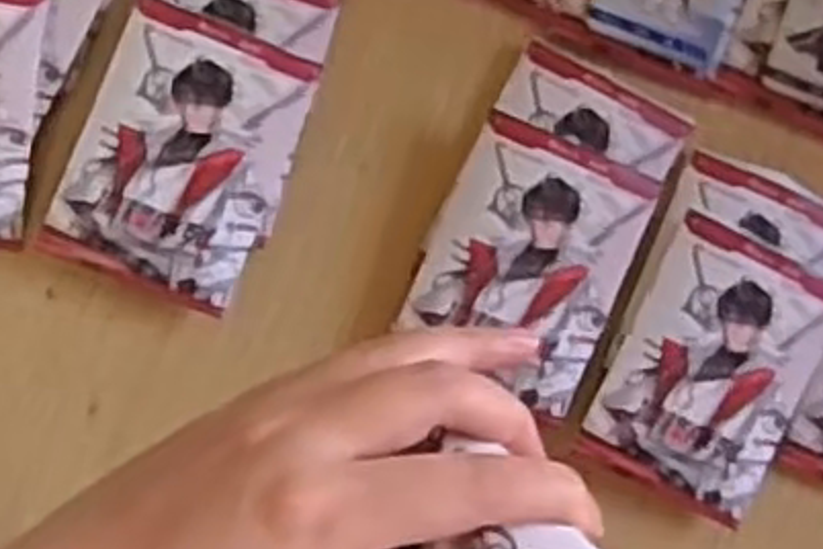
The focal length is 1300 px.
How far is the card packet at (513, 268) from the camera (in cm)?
49.3
